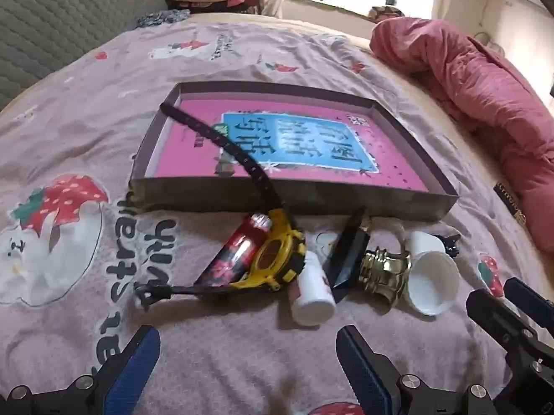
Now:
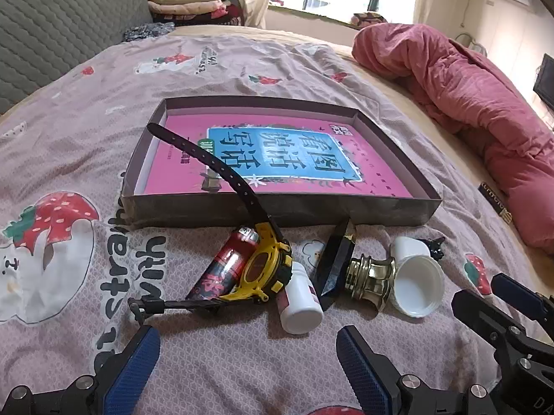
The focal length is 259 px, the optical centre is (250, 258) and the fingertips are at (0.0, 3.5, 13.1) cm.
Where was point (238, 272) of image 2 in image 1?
[250, 259]
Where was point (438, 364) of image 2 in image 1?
[448, 364]
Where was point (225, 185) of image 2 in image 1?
[239, 170]
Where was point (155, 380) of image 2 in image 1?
[158, 369]
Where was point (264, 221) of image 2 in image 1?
[278, 207]
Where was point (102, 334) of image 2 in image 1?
[106, 318]
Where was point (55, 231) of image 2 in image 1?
[63, 212]
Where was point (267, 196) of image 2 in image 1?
[282, 182]
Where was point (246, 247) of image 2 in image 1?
[259, 234]
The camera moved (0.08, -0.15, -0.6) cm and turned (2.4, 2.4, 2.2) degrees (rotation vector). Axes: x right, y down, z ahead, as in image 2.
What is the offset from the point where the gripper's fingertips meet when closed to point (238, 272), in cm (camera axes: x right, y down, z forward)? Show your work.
Match in image 1: (250, 259)
Lens distortion: small
Without the rotation = (250, 259) rotated by (-2.4, -2.4, -2.2) degrees = (239, 270)
Parallax in y = 270 - 272 = -2 px, too small to triangulate
Estimated depth ≈ 18.4 cm
Right of the camera = (x - centre x) × depth / focal length = (238 - 250) × 18.4 / 259 = -0.9 cm
Down from the camera = (y - centre y) × depth / focal length = (272 - 258) × 18.4 / 259 = 1.0 cm
From the fingertips = (right, down, depth) - fingertips = (-0.9, 1.0, 18.4) - (0.0, 3.5, 13.1) = (-0.9, -2.5, 5.3) cm
Is that point where the fingertips would close? no
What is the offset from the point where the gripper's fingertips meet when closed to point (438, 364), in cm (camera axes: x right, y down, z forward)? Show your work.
Match in image 1: (448, 364)
Lens distortion: too large to triangulate
Estimated depth ≈ 16.0 cm
Right of the camera ≈ 15.7 cm
Down from the camera ≈ 8.8 cm
From the fingertips = (right, down, depth) - fingertips = (15.7, 8.8, 16.0) - (0.0, 3.5, 13.1) = (15.7, 5.3, 2.9) cm
Is that point where the fingertips would close? no
